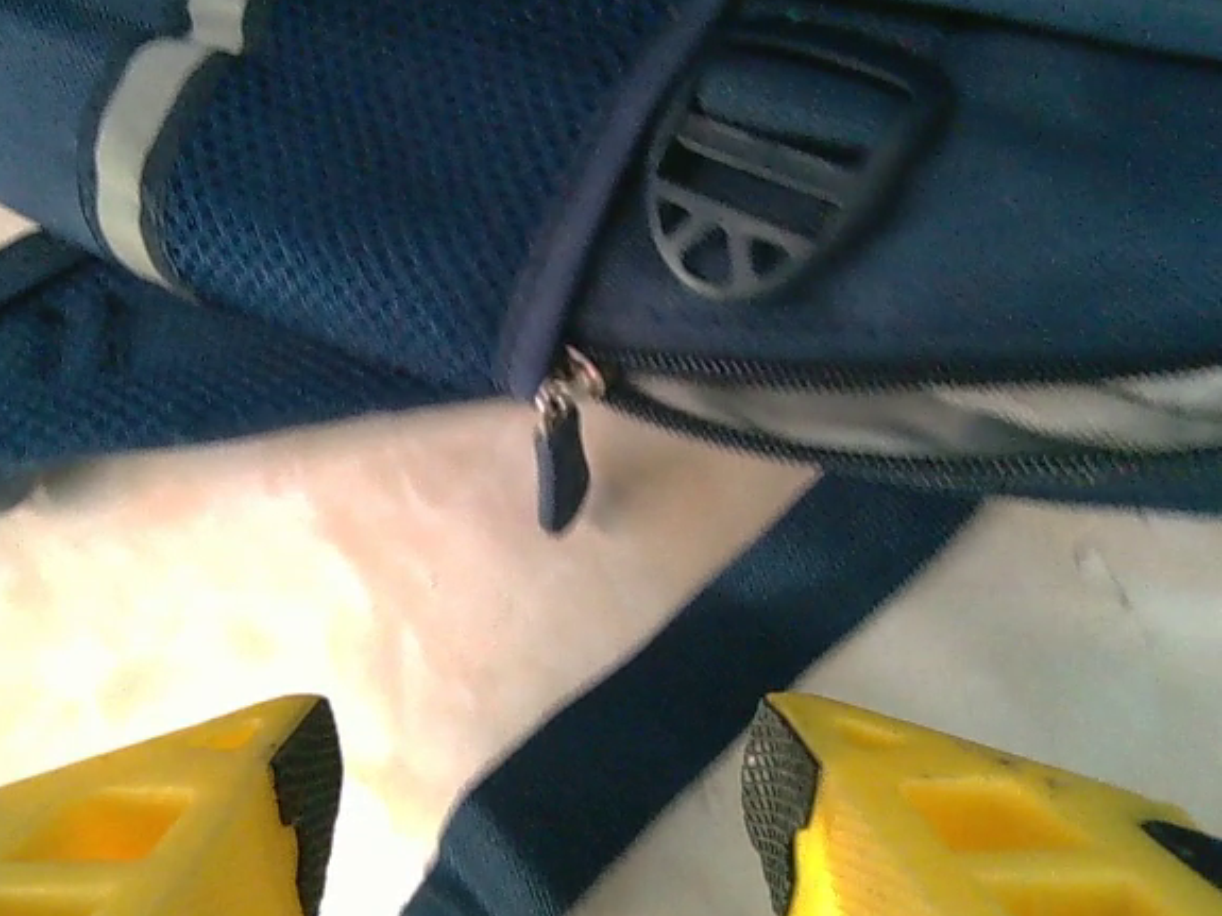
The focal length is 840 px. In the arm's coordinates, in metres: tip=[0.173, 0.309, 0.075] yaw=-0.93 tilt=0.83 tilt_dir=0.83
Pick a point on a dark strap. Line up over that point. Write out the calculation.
Dark strap: at (715, 668)
Spot straight below the gripper: (617, 735)
Offset right in the picture ≈ 0.018 m
Offset up in the picture ≈ 0.011 m
Picture right, in the arm's axes = (cos(yaw), sin(yaw)) = (cos(-0.93), sin(-0.93)) = (0.598, -0.802)
Picture up, in the arm's axes = (-sin(yaw), cos(yaw)) = (0.802, 0.598)
Move = offset right * picture right + offset up * picture up = 0.018 * (0.598, -0.802) + 0.011 * (0.802, 0.598) = (0.020, -0.008) m
New position = tip + move = (0.173, 0.309) + (0.020, -0.008) = (0.193, 0.301) m
Distance to move = sqrt(0.020^2 + (-0.008)^2) = 0.022 m
Lined up already (within 0.02 m)? 0.022 >= 0.02, so no
